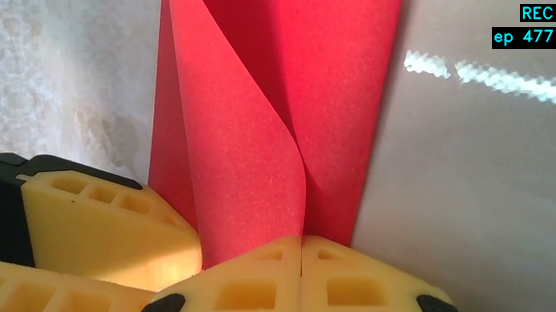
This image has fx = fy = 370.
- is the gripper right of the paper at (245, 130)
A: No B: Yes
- B: Yes
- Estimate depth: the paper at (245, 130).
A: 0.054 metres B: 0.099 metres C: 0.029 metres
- B: 0.099 metres
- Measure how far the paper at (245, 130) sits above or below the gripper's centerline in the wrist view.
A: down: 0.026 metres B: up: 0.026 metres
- B: up: 0.026 metres
